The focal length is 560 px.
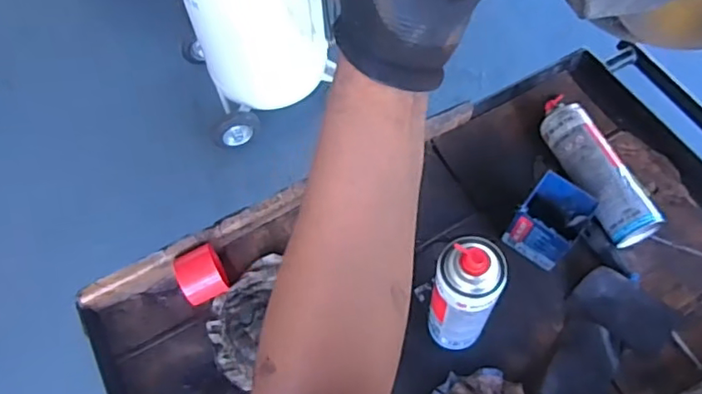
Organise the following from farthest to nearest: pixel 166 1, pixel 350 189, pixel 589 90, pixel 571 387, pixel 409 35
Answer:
pixel 166 1 > pixel 589 90 > pixel 571 387 > pixel 350 189 > pixel 409 35

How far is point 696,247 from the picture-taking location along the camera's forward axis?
728 millimetres

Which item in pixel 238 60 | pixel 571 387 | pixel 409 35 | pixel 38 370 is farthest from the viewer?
pixel 38 370

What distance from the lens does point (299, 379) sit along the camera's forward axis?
0.324 metres

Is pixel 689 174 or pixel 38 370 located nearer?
pixel 689 174

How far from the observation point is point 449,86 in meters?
1.860

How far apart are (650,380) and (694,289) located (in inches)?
5.35

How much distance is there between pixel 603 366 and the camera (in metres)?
0.649

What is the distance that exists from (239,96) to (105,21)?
946 millimetres

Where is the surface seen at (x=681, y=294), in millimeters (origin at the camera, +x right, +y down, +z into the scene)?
(412, 122, 700)

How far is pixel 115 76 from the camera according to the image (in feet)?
7.004

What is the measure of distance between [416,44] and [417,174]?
0.082 metres

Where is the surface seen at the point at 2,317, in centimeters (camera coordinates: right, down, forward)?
(-103.1, 35.8, 166.3)

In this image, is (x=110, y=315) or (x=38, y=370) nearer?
(x=110, y=315)

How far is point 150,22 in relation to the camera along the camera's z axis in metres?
2.178

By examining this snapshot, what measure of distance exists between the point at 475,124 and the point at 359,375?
558 mm

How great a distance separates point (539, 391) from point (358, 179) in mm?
456

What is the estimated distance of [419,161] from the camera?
1.094 feet

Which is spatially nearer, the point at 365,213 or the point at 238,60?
the point at 365,213

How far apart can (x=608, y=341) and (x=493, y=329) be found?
0.131 meters

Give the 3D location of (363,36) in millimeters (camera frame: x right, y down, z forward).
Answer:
(6, -79, 277)

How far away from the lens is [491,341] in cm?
70.0

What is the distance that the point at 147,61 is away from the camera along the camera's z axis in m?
2.168
